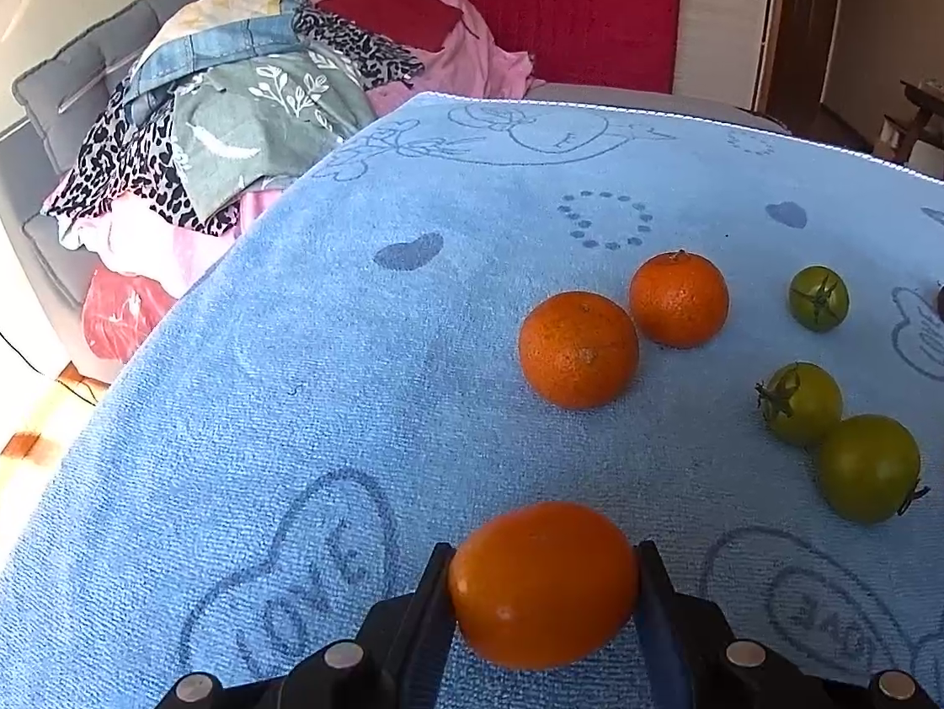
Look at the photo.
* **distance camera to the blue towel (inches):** 6.6
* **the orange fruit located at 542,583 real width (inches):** 1.5
